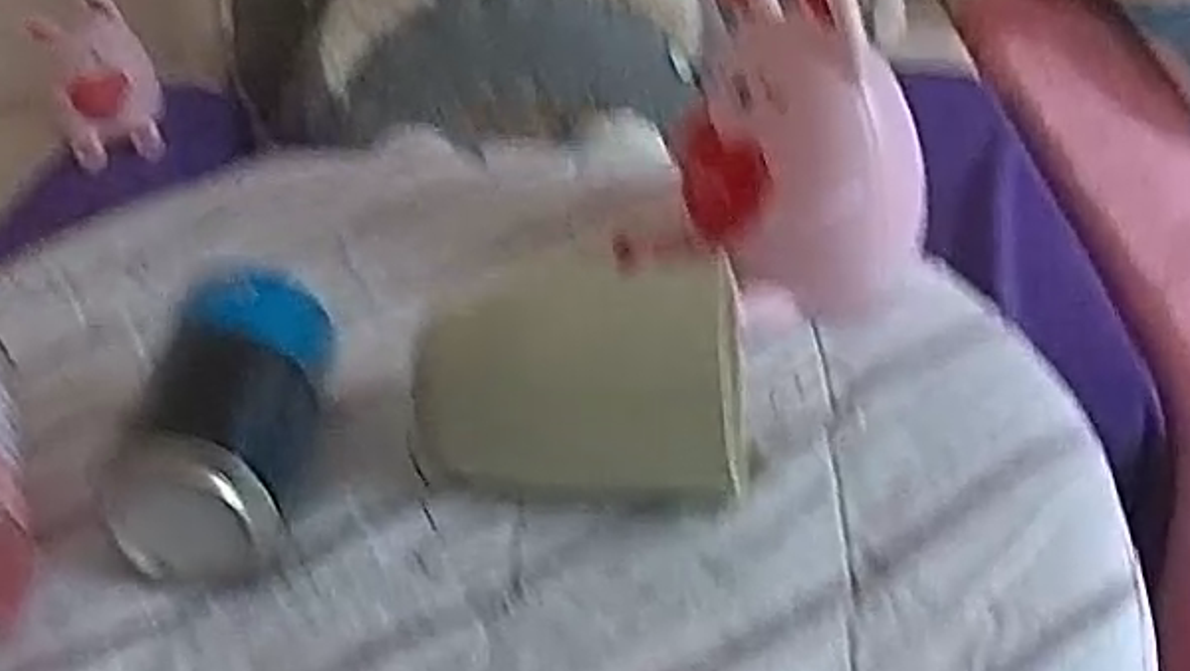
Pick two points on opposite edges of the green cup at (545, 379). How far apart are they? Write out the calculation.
Actual size: about 10.3 cm
Opposite edges: (413, 379), (740, 379)
Apparent size = 740 - 413 = 327 px
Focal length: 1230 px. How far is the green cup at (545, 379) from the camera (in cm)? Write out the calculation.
Depth = focal length * actual size / apparent size = 1230 * 10.3 / 327 = 38.7 cm
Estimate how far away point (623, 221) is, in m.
0.55
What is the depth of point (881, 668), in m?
0.33
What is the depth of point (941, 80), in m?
0.99
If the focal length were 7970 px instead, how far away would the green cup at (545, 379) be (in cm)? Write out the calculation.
Depth = focal length * actual size / apparent size = 7970 * 10.3 / 327 = 251.0 cm
